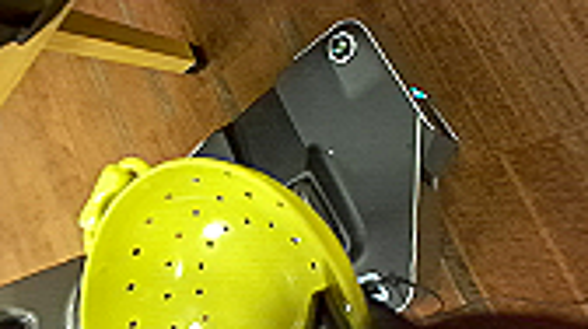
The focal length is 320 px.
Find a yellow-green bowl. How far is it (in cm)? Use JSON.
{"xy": [211, 253], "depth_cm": 16.8}
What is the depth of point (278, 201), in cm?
15.9
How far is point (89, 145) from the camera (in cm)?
158.3
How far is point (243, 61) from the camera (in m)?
1.058
